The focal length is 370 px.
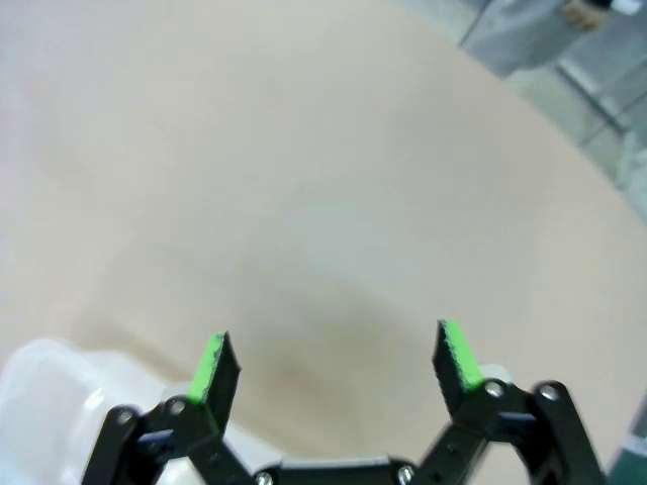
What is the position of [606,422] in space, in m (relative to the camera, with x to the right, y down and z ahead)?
(0.312, 0.191, 0.286)

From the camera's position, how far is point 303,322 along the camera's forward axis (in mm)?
267

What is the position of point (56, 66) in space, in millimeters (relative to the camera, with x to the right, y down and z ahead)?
(-267, -184, 262)

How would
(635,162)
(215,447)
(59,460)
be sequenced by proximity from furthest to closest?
(635,162)
(59,460)
(215,447)

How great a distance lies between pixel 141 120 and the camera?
0.267 m

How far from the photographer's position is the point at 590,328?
11.46 inches

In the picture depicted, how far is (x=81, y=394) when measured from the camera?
245 millimetres

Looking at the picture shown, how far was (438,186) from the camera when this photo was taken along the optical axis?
0.286 metres

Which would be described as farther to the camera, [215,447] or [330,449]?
[330,449]

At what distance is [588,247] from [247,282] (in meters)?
0.322

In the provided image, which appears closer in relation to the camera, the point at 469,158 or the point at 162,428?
the point at 162,428

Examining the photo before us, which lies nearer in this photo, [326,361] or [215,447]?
[215,447]

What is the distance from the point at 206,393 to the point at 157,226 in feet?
0.634

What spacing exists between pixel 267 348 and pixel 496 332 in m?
0.188

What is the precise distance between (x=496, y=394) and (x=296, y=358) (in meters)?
0.188

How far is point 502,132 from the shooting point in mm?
297

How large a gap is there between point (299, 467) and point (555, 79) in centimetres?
181.7

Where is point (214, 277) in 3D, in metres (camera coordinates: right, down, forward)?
(-0.081, 0.020, 0.263)

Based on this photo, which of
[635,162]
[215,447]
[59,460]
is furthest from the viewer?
[635,162]

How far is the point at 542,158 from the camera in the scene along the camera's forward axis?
29.9cm

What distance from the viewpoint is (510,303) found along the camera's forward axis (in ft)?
0.931

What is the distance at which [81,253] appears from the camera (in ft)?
0.833

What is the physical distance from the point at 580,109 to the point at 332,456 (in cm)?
177.4
